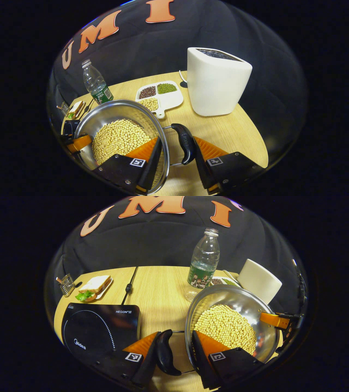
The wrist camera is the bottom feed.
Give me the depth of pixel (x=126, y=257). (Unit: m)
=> About 0.386 m.
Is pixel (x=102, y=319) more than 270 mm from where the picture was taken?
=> No.
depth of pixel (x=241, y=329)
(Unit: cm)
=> About 14.3 cm.
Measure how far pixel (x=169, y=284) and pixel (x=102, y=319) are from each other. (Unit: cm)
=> About 22.9 cm.
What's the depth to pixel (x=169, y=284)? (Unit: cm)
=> About 28.6 cm.
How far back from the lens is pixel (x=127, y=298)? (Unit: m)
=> About 0.230 m.
